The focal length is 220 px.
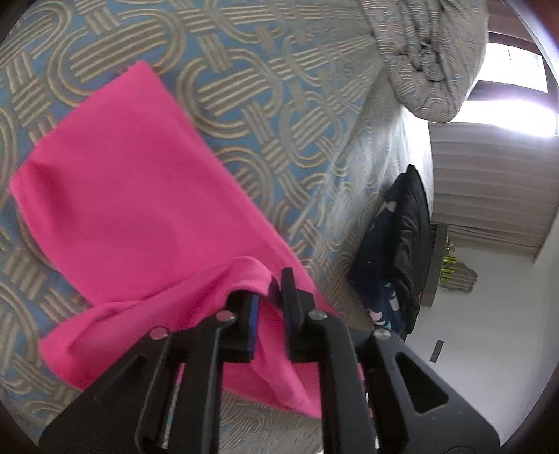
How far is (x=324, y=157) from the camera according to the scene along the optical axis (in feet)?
0.656

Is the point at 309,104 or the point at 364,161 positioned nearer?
the point at 309,104

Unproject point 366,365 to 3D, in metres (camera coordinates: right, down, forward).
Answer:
(0.033, 0.050, 0.057)

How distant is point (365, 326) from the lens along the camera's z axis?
34.5 centimetres

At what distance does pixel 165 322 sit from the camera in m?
0.103

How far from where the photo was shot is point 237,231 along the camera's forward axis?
131 millimetres

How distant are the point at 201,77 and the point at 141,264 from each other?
116mm

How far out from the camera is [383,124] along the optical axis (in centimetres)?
32.1

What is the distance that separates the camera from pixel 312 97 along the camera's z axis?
18.0 centimetres

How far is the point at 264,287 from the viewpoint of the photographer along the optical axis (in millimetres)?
103

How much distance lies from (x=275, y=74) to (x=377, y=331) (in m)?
0.185

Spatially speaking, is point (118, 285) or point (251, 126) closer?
point (118, 285)

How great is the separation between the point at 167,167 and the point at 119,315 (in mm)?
83

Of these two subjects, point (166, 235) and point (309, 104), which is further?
point (309, 104)

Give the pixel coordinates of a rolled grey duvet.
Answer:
(430, 52)

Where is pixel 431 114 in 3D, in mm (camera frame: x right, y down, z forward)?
(393, -261, 362)

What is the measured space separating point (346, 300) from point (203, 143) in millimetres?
259

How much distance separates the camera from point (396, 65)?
1.090ft
